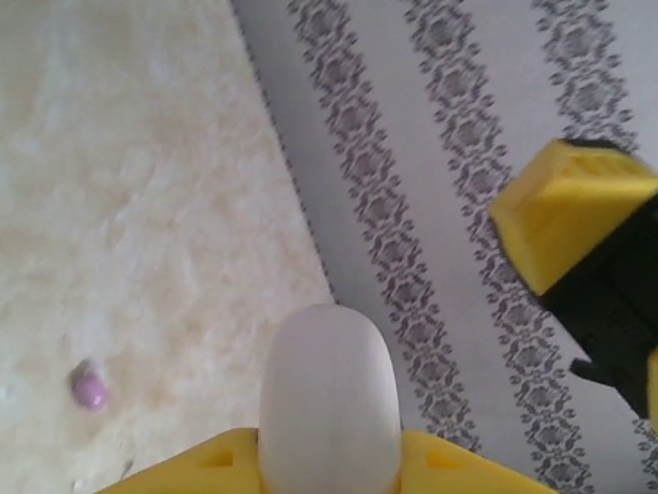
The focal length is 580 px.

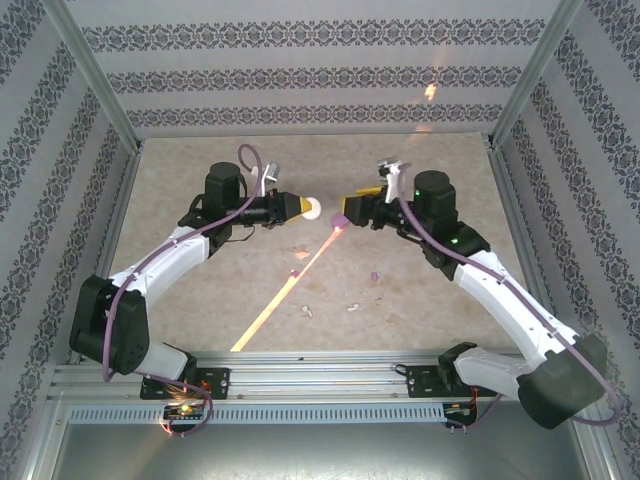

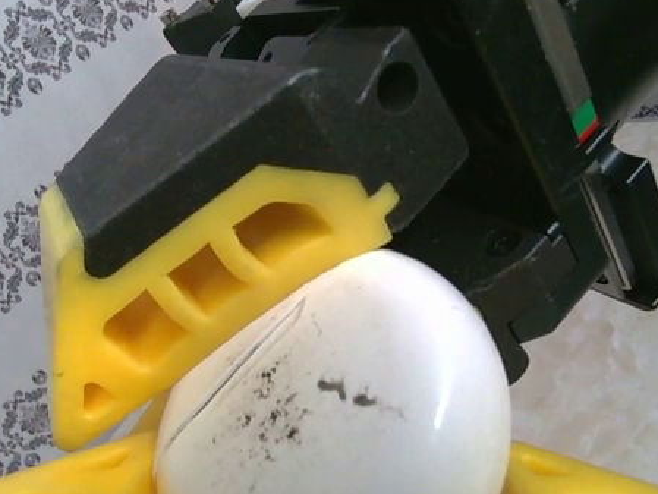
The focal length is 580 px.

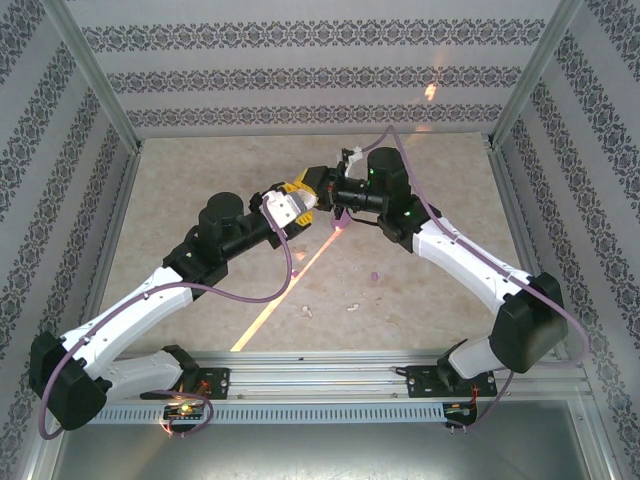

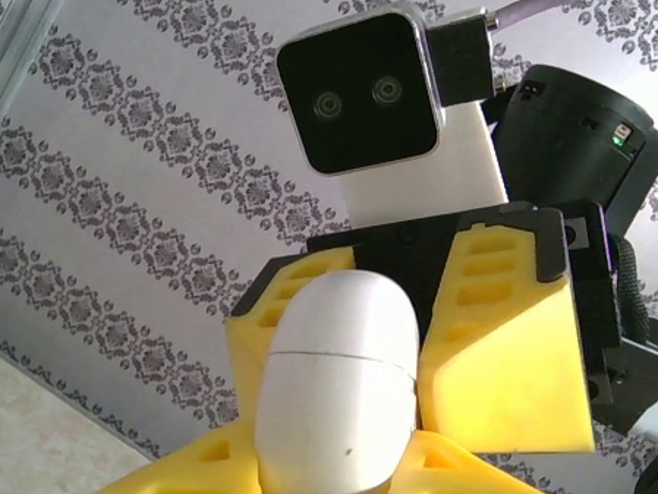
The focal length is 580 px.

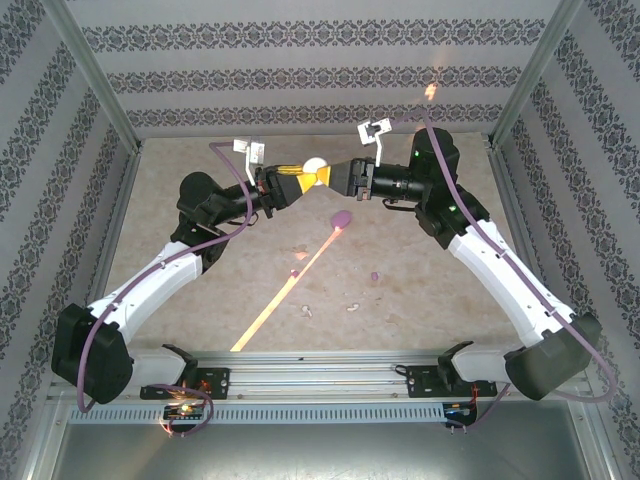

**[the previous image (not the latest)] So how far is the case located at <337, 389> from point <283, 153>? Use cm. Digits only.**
64.9

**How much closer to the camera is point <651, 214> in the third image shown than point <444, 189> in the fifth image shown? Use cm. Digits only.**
8.1

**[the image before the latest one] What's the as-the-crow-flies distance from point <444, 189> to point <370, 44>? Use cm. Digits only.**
5.1

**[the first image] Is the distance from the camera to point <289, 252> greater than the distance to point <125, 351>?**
yes

